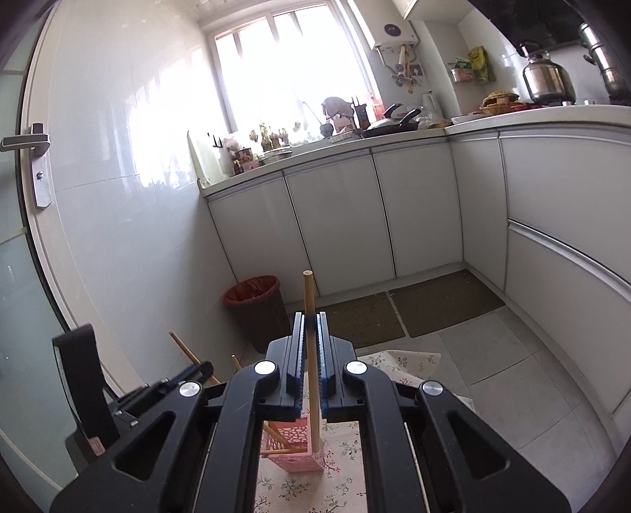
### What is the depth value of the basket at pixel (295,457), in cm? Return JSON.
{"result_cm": 27.0}

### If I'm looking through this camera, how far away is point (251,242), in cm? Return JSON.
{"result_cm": 115.5}

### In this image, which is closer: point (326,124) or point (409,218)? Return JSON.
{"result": "point (409,218)"}

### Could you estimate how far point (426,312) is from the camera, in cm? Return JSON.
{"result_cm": 100.3}

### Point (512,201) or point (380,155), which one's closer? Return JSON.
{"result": "point (512,201)"}

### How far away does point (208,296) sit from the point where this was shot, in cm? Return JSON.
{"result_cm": 94.8}

